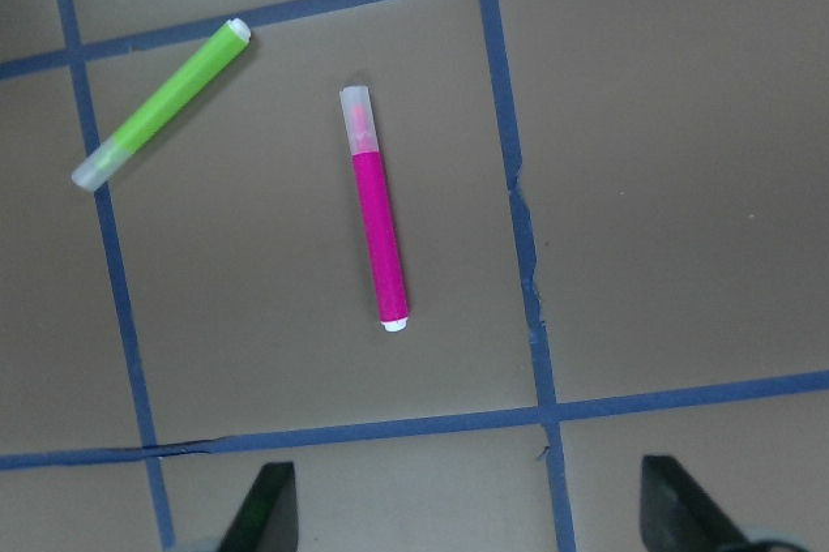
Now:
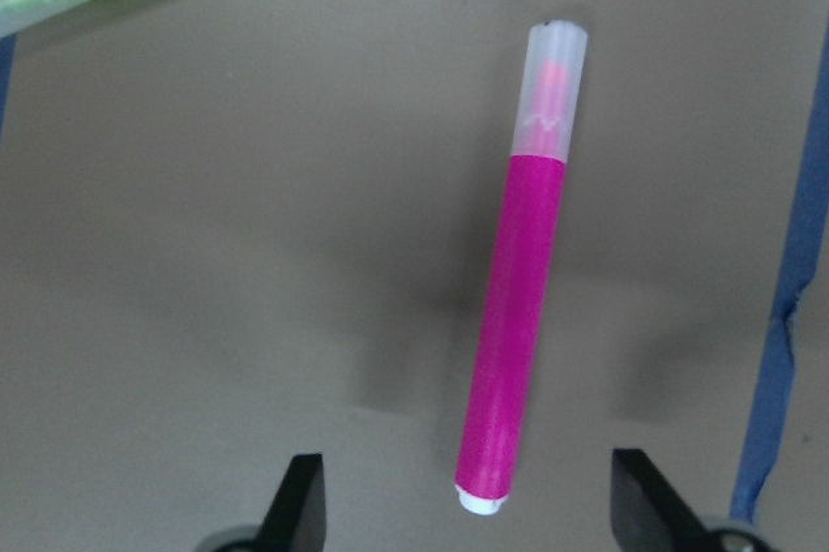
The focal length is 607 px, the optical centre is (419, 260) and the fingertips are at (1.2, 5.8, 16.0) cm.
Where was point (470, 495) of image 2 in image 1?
[389, 322]
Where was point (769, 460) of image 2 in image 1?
[533, 260]
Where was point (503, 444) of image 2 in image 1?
[397, 289]
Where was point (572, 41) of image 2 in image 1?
[359, 91]
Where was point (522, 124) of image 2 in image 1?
[350, 140]
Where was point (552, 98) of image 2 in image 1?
[360, 122]
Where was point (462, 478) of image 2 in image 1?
[383, 315]
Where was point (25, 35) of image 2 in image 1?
[110, 181]
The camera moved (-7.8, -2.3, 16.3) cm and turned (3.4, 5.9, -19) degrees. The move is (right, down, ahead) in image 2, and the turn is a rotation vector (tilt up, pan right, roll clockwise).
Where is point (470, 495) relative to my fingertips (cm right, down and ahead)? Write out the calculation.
Same point in image 1: (389, 322)
Lens distortion: small
With the camera's turn undone = (389, 322) rotated by (-3.4, -5.9, 19) degrees = (301, 335)
Disparity in x = 301 - 470 = -169 px
Pixels from centre = 301 - 419 = -118 px
Depth = (focal length × move right - pixels from centre × move ahead) / disparity = (607 × (-7.8) - (-118) × 16.3) / (-169) = (-4734.6 - (-1923.4)) / (-169) = -2811.2 / (-169) = 16.6 cm
Right of the camera = (x - centre x) × depth / focal length = (470 - 419) × 16.6 / 607 = 1.4 cm
Down from the camera = (y - centre y) × depth / focal length = (495 - 260) × 16.6 / 607 = 6.4 cm
From the fingertips = (right, down, depth) - fingertips = (1.4, 6.4, 16.6) - (1.2, 5.8, 16.0) = (0.2, 0.6, 0.6) cm
Between the fingers? yes
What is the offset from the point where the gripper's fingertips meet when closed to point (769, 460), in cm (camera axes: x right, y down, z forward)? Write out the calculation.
Same point in image 1: (533, 260)
Lens distortion: small
With the camera's turn undone = (533, 260) rotated by (-3.4, -5.9, 19) degrees = (459, 322)
Disparity in x = 459 - 769 = -310 px
Pixels from centre = 459 - 419 = 40 px
Depth = (focal length × move right - pixels from centre × move ahead) / disparity = (607 × (-7.8) - 40 × 16.3) / (-310) = (-4734.6 - 652) / (-310) = -5386.6 / (-310) = 17.4 cm
Right of the camera = (x - centre x) × depth / focal length = (769 - 419) × 17.4 / 607 = 10.0 cm
Down from the camera = (y - centre y) × depth / focal length = (460 - 260) × 17.4 / 607 = 5.7 cm
From the fingertips = (right, down, depth) - fingertips = (10.0, 5.7, 17.4) - (1.2, 5.8, 16.0) = (8.8, -0.1, 1.4) cm
Between the fingers? no
